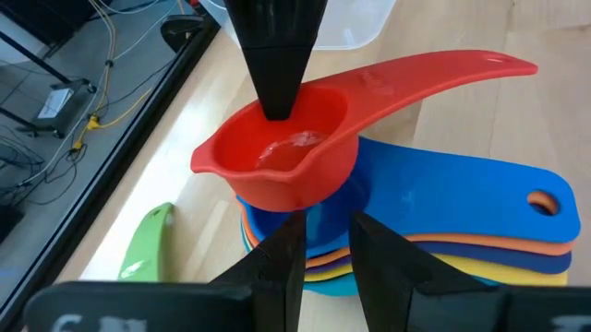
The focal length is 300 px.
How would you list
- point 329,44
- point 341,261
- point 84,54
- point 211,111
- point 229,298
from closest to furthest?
point 229,298
point 341,261
point 329,44
point 211,111
point 84,54

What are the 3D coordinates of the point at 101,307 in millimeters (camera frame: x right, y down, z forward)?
(-24, 17, 36)

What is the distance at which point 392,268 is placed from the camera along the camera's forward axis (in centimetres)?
6.6

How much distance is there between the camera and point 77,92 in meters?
2.962

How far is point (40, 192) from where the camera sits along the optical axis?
7.498 feet

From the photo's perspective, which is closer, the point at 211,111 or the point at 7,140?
the point at 211,111

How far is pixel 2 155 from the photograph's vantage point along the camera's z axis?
2544 millimetres

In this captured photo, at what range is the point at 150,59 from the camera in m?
2.750

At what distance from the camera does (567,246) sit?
4.36 inches

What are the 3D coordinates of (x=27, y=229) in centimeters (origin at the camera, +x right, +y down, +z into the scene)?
(-190.6, 41.9, 208.2)

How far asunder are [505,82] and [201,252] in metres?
0.248

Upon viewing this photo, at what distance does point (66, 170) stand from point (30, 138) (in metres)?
1.008

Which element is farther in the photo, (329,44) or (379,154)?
(329,44)

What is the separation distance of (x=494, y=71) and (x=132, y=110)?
268.8 cm

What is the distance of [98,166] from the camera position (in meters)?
0.327

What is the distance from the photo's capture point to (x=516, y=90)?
0.630 ft

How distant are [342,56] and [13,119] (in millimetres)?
3723

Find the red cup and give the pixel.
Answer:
(276, 161)
